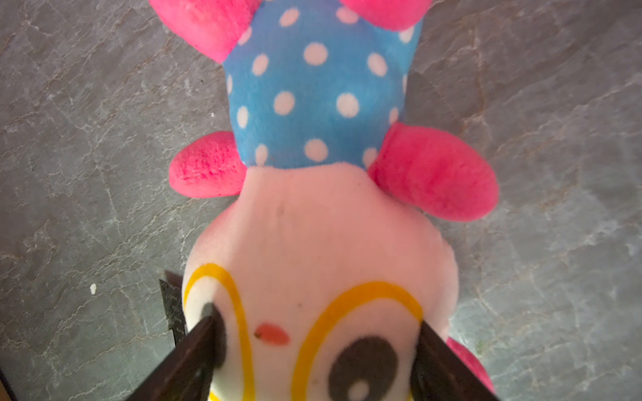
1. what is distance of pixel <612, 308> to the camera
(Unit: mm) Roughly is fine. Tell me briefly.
By my estimate, pixel <612, 308> is 147 mm from the camera.
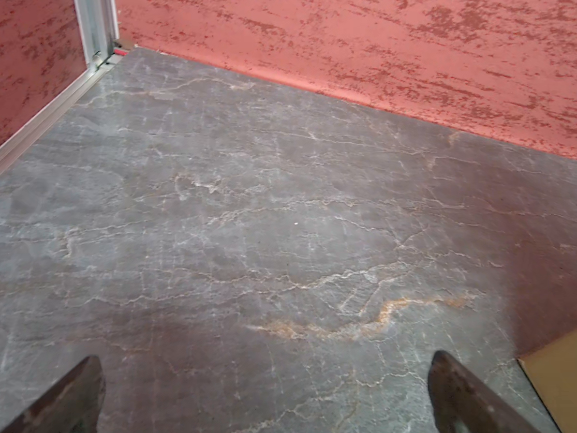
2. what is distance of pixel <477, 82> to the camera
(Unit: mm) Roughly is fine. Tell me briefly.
By my estimate, pixel <477, 82> is 427 mm from the camera.
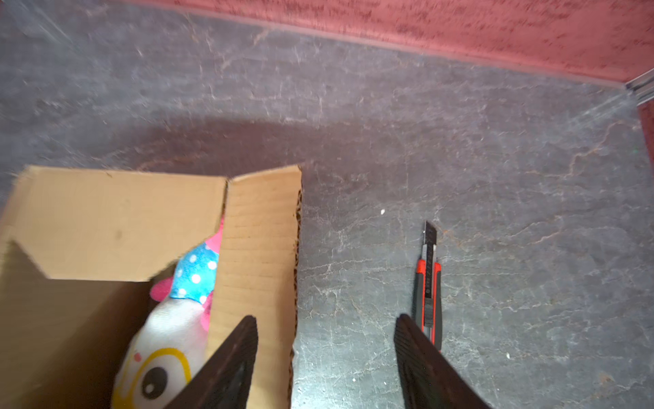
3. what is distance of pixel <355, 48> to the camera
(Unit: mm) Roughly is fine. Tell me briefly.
By my estimate, pixel <355, 48> is 403 mm from the camera.
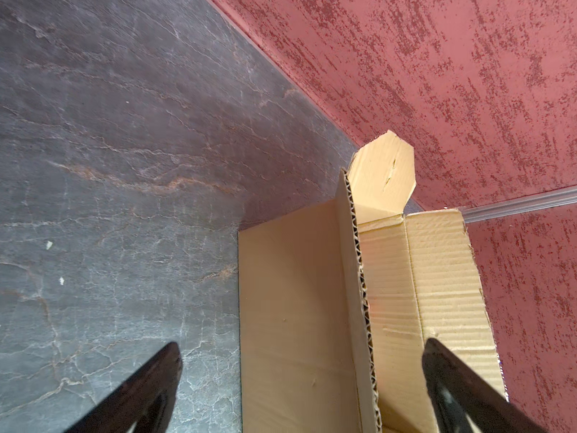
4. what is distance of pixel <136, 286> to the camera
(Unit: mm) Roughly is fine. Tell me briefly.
By my estimate, pixel <136, 286> is 243 mm from the camera.
